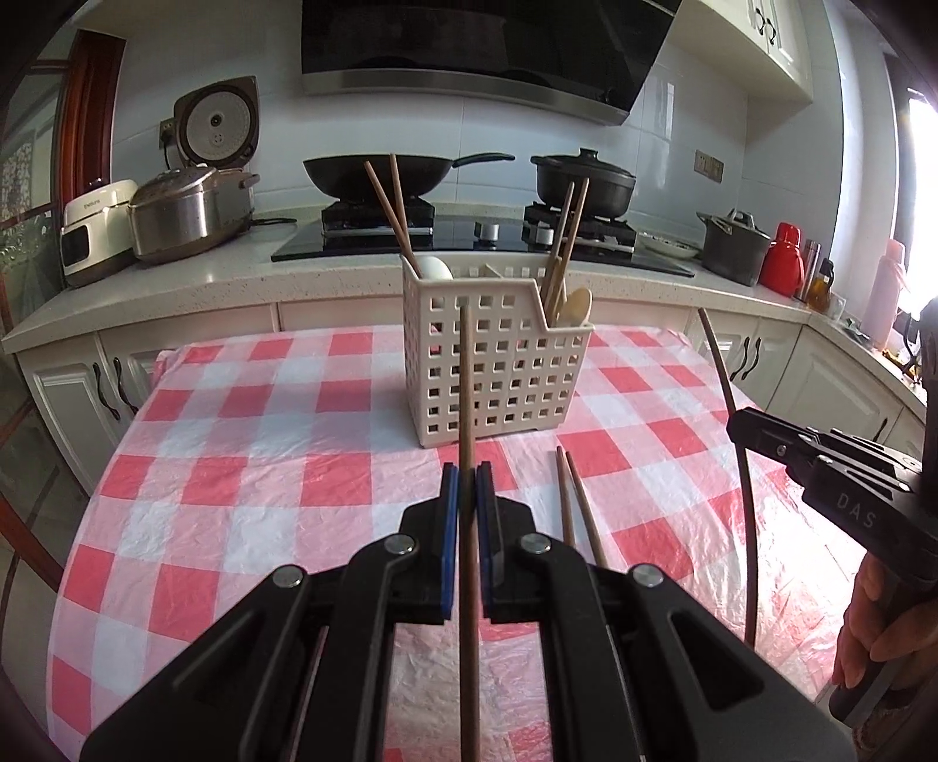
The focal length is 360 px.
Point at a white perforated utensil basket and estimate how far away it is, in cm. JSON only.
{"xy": [526, 363], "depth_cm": 28.7}
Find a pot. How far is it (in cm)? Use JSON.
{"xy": [610, 183], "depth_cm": 63.3}
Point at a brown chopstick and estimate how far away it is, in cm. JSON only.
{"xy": [467, 660], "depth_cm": 9.2}
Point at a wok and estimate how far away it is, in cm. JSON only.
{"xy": [340, 178], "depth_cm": 55.3}
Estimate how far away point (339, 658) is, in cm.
4.2
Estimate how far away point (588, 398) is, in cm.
39.4
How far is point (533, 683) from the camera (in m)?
0.150
